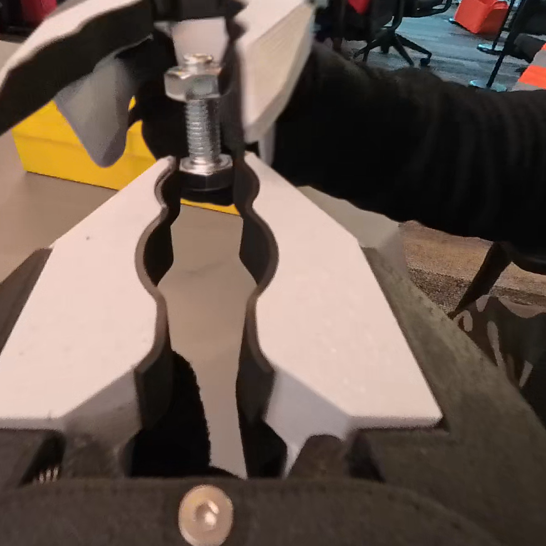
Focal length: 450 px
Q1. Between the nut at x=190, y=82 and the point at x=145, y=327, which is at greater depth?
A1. the nut at x=190, y=82

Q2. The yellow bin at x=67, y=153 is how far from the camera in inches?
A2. 16.8 inches

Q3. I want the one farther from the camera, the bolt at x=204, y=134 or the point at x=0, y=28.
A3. the point at x=0, y=28

